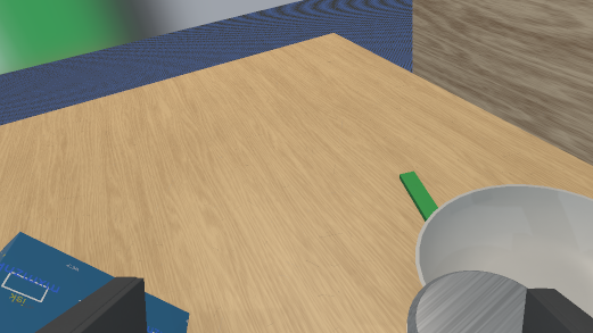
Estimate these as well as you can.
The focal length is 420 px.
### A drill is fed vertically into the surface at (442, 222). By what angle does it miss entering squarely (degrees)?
54 deg

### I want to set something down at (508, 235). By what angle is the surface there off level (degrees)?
29 deg

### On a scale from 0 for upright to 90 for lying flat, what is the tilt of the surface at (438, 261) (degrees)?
48 deg

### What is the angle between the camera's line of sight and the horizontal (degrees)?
34 deg

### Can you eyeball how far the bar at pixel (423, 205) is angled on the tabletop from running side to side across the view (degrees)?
82 deg

